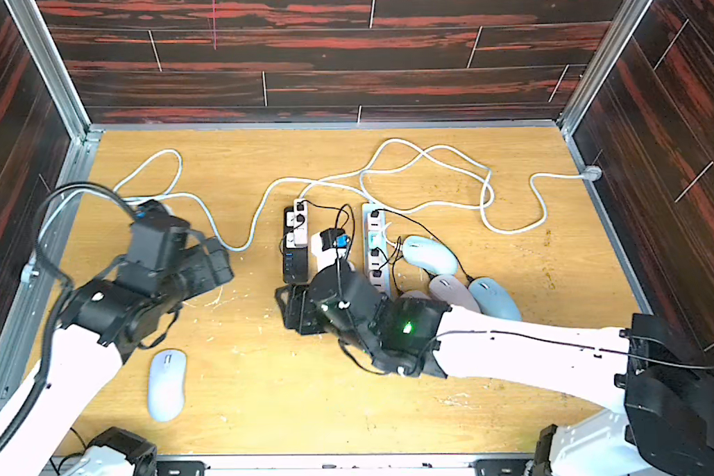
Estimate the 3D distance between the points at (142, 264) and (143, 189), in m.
0.57
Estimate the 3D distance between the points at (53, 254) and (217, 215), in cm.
33.7
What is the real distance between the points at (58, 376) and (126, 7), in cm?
76.3
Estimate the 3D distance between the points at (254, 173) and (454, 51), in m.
0.51
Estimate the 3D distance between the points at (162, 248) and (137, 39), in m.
0.63
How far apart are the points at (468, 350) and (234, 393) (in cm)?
45.9
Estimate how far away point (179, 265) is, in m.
0.61
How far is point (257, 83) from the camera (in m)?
1.15
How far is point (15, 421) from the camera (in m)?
0.44
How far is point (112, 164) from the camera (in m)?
1.16
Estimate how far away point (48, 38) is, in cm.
106.8
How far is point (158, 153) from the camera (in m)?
1.17
